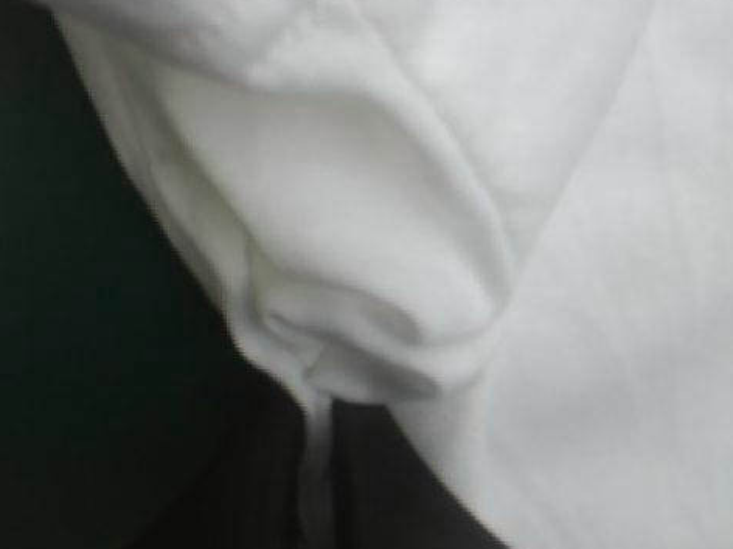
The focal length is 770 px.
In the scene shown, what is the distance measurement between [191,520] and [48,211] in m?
0.04

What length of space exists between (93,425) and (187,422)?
0.01 meters

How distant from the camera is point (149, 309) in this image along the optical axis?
10.0 cm

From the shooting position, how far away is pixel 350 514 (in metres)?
0.09

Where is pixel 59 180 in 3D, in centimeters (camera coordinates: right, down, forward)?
(-3.7, -1.1, 9.1)

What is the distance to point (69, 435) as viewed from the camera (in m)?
0.11

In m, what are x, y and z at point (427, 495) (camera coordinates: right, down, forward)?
(0.006, 0.023, 0.084)

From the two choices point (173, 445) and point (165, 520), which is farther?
point (173, 445)

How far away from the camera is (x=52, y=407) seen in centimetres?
10.4

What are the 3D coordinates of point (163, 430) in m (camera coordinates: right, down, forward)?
(-0.028, 0.022, 0.108)

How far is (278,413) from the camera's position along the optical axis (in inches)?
3.96

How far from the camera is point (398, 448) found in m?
0.09

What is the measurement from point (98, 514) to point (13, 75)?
63 mm

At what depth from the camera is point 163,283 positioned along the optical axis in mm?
99

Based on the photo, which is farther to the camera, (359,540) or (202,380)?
(202,380)

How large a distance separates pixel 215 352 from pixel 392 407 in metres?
0.03

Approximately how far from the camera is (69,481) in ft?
0.35

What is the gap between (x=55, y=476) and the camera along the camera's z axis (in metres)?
0.11
